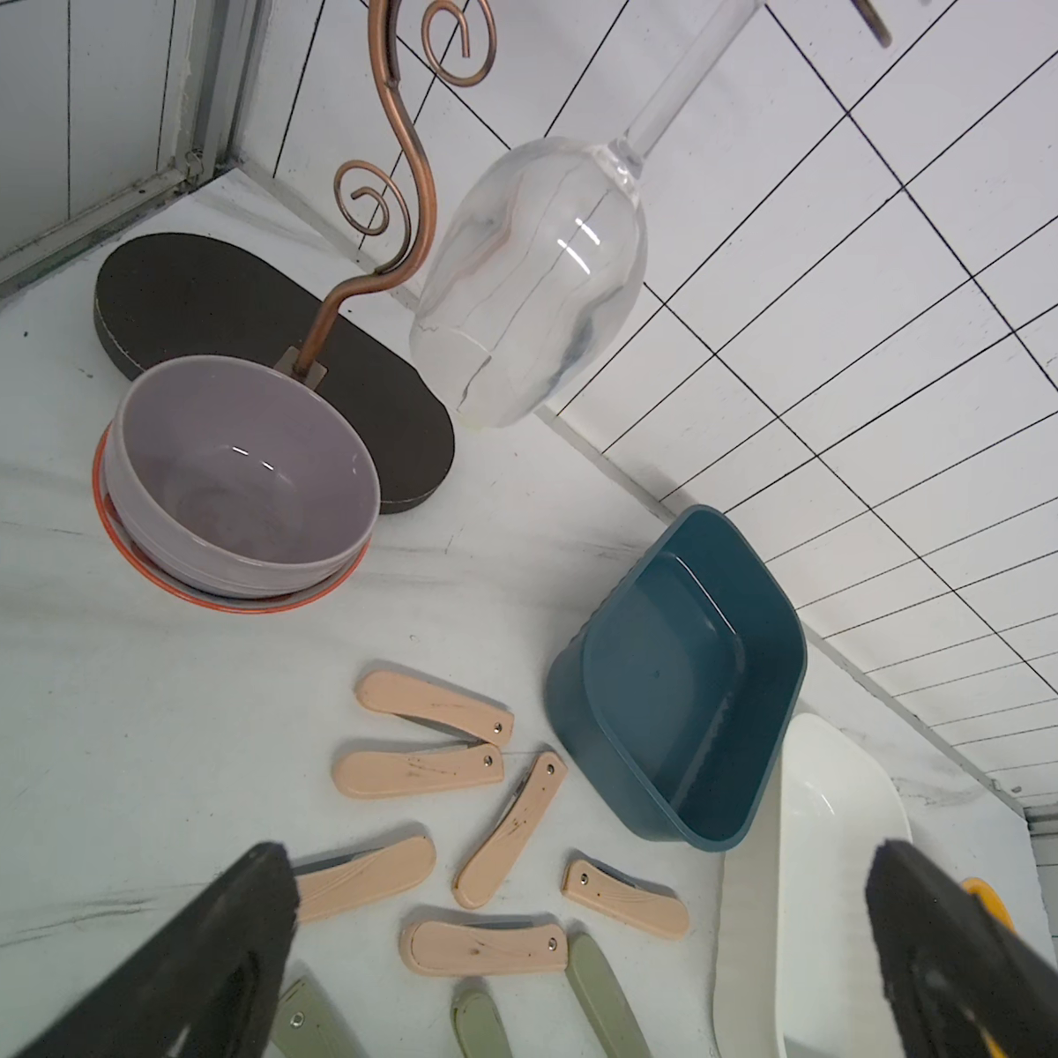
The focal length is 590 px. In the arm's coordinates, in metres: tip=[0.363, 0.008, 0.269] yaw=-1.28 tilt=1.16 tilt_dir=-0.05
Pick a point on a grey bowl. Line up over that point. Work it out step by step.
Grey bowl: pixel (240, 477)
Going straight down, the gripper lands at: (219, 917)
Offset right in the image ≈ -0.049 m (measured in the arm's xy plane; from this camera angle, the point appears right of the landing spot)
Offset up in the image ≈ 0.181 m
Image right, in the arm's axes = (cos(yaw), sin(yaw)) = (cos(-1.28), sin(-1.28)) = (0.287, -0.958)
Image up, in the arm's axes = (-sin(yaw), cos(yaw)) = (0.958, 0.287)
Move = offset right × image right + offset up × image up = -0.049 × (0.287, -0.958) + 0.181 × (0.958, 0.287) = (0.159, 0.099) m
Target = tip + move = (0.363, 0.008) + (0.159, 0.099) = (0.522, 0.107) m
Length of the move = √(0.159² + 0.099²) = 0.187 m
Lined up already (within 0.02 m)? 0.187 ≥ 0.02, so no
